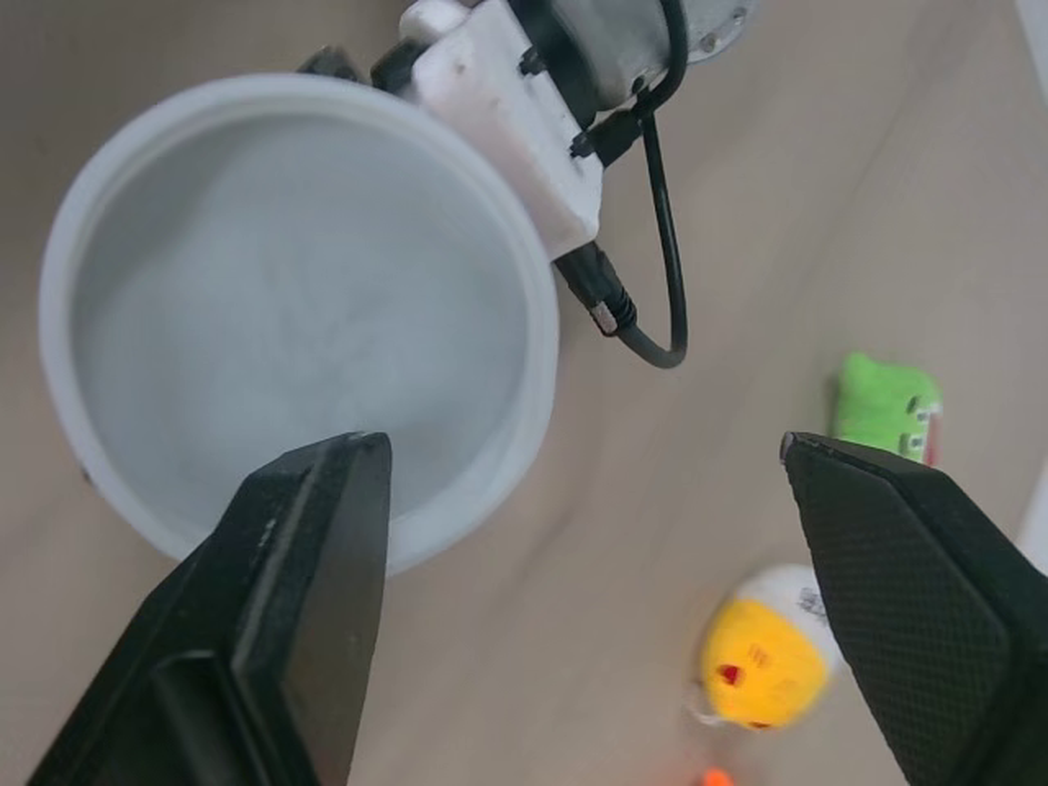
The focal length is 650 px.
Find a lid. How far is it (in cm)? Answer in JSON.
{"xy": [295, 311], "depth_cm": 10.0}
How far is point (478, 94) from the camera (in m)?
0.120
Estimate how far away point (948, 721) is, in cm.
6.4
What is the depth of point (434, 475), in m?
0.105
